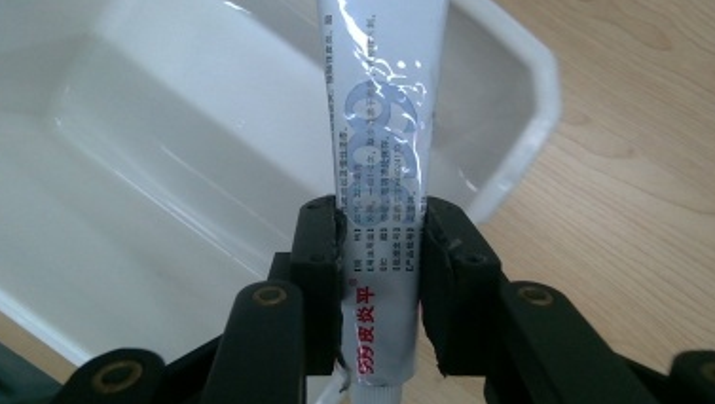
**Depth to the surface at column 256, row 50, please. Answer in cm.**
24.9 cm.

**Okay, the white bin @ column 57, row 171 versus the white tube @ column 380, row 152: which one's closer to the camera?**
The white tube.

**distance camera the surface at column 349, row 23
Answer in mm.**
80 mm.

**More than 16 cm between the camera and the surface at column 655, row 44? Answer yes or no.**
Yes.

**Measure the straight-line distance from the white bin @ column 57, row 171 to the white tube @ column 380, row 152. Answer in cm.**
25.1 cm.

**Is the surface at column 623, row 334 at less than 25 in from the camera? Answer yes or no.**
Yes.

